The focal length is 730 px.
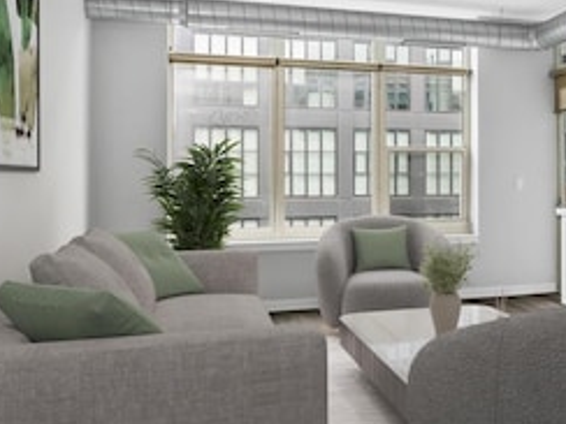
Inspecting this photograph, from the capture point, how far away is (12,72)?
3666 mm

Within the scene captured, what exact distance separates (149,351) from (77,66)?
392 centimetres

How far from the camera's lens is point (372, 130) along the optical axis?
6961 mm

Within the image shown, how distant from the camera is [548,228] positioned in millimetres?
6908

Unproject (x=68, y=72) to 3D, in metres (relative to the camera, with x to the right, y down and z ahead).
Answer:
(-1.35, -0.93, 5.29)

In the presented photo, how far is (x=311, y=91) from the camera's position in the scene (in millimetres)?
6925

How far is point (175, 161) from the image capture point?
21.9ft

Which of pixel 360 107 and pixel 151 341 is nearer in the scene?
pixel 151 341

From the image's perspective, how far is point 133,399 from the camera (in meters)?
2.19

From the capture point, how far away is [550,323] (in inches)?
64.3

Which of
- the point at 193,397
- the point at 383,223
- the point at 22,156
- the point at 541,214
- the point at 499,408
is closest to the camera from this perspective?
the point at 499,408

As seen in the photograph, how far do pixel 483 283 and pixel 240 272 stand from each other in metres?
2.93

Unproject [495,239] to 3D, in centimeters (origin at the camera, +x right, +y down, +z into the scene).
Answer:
(205, 28, 685)

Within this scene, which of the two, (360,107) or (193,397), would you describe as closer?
(193,397)

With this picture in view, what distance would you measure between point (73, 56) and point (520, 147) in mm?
3938

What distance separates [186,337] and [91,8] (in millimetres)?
4309

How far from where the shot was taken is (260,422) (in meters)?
2.23

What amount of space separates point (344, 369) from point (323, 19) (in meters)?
2.92

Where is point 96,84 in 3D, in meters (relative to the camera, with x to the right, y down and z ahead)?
(-1.44, -1.05, 6.46)

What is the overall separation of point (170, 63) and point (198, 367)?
16.1ft

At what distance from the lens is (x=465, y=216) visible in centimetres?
703

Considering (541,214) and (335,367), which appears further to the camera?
(541,214)

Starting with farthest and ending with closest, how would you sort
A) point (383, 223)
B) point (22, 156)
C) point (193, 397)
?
point (383, 223), point (22, 156), point (193, 397)
